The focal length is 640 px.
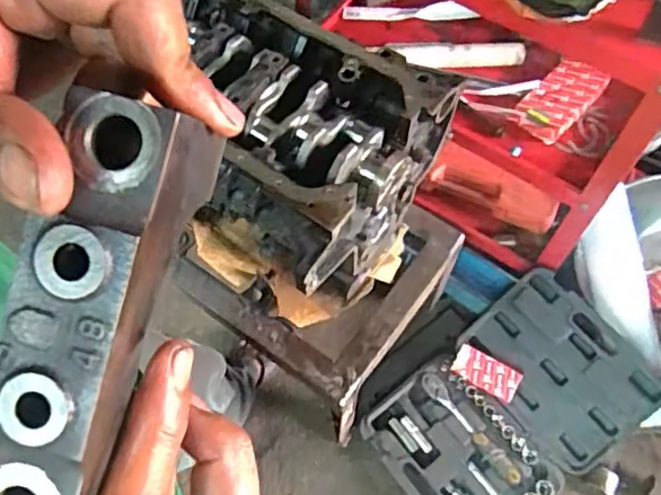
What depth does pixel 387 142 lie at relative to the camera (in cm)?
94.3

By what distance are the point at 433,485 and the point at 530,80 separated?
79.7 cm

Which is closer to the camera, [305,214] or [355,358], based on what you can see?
[305,214]

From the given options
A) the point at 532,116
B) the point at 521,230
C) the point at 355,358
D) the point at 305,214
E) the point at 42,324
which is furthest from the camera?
the point at 521,230

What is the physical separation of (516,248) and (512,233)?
3.6 centimetres

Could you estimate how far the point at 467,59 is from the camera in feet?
4.35

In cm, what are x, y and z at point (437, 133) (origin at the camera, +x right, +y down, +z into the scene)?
(17.1, -18.5, 103.7)

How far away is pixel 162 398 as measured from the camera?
17.1 centimetres

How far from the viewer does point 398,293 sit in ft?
3.71

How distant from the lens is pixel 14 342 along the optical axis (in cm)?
14.4

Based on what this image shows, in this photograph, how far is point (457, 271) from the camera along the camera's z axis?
1.45 m

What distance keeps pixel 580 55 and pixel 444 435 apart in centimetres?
76.0

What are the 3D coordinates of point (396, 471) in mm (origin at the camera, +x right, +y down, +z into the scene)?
(125, 432, 1268)

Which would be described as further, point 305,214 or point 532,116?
point 532,116

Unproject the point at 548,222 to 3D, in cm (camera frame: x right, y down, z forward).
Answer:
(46.7, -5.5, 140.8)

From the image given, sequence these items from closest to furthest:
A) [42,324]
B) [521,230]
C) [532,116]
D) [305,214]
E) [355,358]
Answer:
[42,324] < [305,214] < [355,358] < [532,116] < [521,230]

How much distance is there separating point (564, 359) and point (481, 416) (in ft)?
0.66

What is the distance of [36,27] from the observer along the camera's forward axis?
0.16 meters

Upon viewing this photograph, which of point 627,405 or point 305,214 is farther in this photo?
point 627,405

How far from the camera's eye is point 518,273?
1.42 meters

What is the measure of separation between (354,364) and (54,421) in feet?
3.09

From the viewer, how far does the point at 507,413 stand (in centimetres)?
130.3

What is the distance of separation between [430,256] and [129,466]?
3.351 feet
